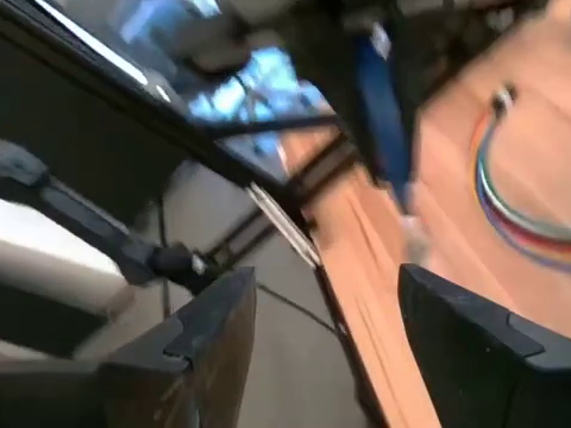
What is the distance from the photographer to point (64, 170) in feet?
8.145

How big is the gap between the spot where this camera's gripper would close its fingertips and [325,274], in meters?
0.467

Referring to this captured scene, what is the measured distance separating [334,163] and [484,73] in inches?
9.79

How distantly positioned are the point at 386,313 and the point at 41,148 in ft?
8.317

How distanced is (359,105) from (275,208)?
0.419 m

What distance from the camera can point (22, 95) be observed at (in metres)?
2.141

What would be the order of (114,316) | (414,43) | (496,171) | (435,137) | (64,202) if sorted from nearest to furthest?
(414,43) → (496,171) → (435,137) → (64,202) → (114,316)

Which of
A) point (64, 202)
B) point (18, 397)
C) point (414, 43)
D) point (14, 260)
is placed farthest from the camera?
point (14, 260)

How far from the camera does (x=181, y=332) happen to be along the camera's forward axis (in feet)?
0.219

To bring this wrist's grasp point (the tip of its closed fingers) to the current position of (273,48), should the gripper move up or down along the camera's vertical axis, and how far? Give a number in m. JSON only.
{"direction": "up", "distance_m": 0.101}

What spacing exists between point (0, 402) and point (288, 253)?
23.90 inches

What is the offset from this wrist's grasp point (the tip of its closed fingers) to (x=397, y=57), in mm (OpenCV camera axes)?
(38, -89, 62)

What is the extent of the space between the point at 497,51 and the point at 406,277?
1.795 feet

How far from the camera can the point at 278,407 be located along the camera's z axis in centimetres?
136.0

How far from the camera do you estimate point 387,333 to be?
1.529 ft

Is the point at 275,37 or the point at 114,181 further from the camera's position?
the point at 114,181

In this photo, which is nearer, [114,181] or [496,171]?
[496,171]

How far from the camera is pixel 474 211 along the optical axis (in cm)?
45.2

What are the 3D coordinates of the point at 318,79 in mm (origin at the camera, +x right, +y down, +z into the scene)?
(15, -63, 178)

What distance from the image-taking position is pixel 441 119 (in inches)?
21.17

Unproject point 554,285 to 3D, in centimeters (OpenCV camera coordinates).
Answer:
(26.4, 7.1, 36.7)

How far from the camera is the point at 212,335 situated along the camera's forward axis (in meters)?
0.067

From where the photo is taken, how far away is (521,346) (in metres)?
0.060

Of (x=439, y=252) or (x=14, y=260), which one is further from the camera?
(x=14, y=260)

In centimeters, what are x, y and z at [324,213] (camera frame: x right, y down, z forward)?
(6.3, -0.1, 62.0)

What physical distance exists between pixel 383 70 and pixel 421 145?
1.314 feet

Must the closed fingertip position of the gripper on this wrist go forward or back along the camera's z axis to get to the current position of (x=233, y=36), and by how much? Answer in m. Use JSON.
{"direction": "forward", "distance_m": 0.075}
